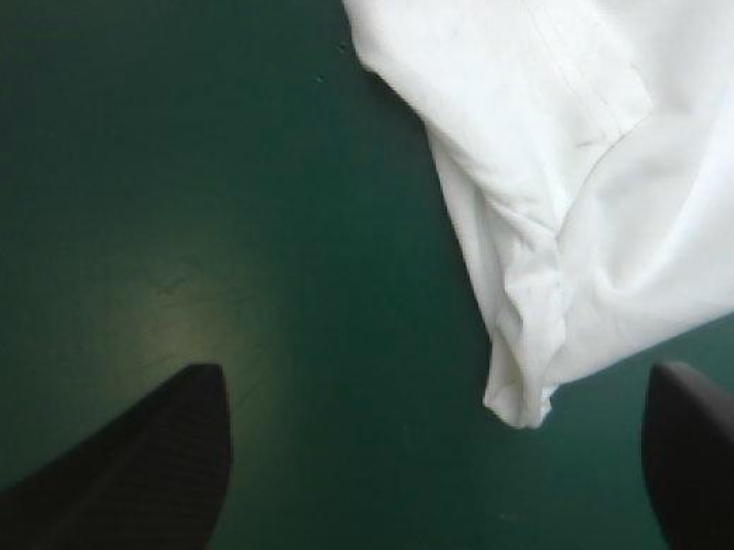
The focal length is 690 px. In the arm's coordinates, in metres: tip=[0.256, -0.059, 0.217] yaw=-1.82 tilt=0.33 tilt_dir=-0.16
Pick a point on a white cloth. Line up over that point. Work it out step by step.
White cloth: pixel (654, 106)
Where the gripper would land: (450, 299)
Offset right in the picture ≈ 0.076 m
Offset up in the picture ≈ 0.070 m
Picture right, in the arm's axes = (cos(yaw), sin(yaw)) = (cos(-1.82), sin(-1.82)) = (-0.247, -0.969)
Picture up, in the arm's axes = (-sin(yaw), cos(yaw)) = (0.969, -0.247)
Move = offset right × picture right + offset up × picture up = 0.076 × (-0.247, -0.969) + 0.070 × (0.969, -0.247) = (0.049, -0.091) m
Target = tip + move = (0.256, -0.059) + (0.049, -0.091) = (0.305, -0.150) m
Distance to move = √(0.049² + (-0.091)²) = 0.103 m
Lined up before the move (within 0.02 m)? 0.103 ≥ 0.02, so no
